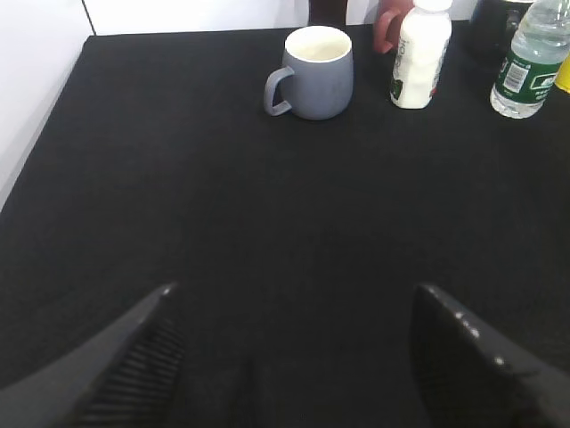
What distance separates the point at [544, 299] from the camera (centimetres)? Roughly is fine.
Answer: Roughly 37 centimetres.
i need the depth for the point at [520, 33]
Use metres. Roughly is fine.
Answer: It's roughly 0.48 metres from the lens.
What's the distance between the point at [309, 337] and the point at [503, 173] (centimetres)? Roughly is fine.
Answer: Roughly 28 centimetres.
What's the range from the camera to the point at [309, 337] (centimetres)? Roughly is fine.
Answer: Its depth is about 35 centimetres.
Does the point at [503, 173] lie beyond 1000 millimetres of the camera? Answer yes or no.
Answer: no
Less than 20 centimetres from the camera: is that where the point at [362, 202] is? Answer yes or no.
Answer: no
